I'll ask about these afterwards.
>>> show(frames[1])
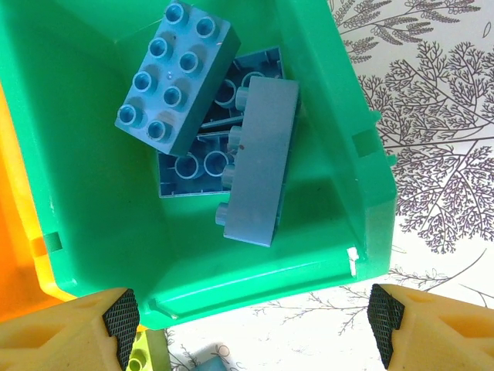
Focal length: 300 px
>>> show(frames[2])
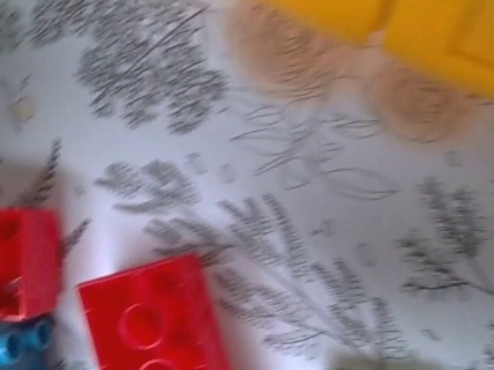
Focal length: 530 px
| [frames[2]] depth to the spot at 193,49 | 0.17 meters |
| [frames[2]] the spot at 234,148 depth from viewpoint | 0.16 meters |
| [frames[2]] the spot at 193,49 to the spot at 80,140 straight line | 0.05 meters |
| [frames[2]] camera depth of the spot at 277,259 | 0.16 meters |
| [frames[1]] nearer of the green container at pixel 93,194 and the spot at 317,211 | The green container at pixel 93,194 |
